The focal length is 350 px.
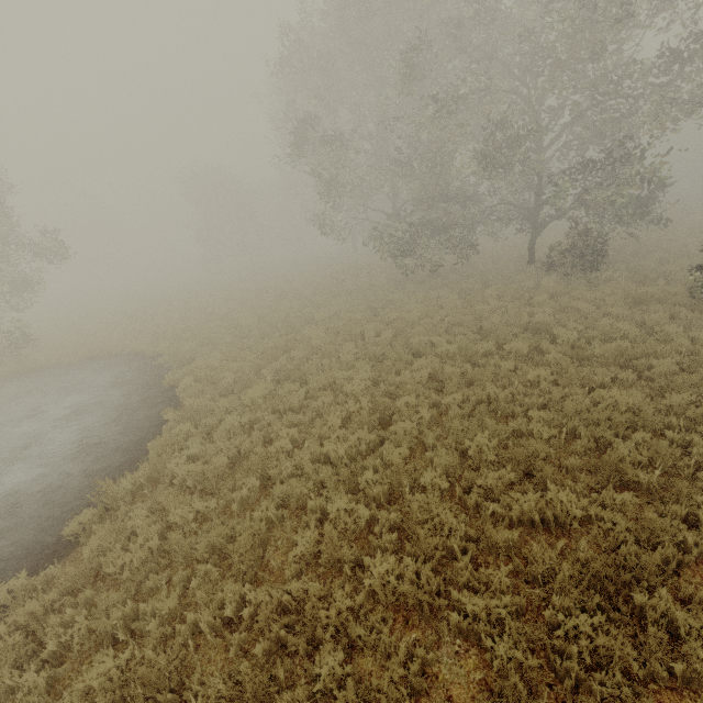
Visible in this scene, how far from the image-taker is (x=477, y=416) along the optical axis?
7.75 meters

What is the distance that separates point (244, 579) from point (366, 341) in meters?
8.93

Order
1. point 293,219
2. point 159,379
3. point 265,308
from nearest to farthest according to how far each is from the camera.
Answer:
point 159,379 < point 265,308 < point 293,219

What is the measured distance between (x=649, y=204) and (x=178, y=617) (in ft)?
81.4

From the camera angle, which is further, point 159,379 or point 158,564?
point 159,379

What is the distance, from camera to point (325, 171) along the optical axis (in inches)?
731

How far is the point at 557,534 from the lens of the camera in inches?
204

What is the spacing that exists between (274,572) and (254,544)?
1.68ft

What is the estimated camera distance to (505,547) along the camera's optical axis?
4.93 meters

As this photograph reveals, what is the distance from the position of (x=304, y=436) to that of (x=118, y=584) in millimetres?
4067

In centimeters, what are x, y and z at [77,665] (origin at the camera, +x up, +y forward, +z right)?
(-405, 454, -354)

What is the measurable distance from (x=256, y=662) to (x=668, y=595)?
4.65 m

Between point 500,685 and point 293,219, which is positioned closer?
point 500,685

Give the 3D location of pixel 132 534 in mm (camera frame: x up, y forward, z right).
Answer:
(-3276, 6297, -3926)

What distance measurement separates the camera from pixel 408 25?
16.4 meters

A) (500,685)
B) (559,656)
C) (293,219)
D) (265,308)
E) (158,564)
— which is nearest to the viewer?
(500,685)

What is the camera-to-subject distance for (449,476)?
6.47 metres

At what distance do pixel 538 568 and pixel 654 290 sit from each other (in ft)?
43.3

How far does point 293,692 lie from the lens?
3.92 m

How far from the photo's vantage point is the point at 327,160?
59.9 feet

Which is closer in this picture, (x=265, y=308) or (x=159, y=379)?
(x=159, y=379)
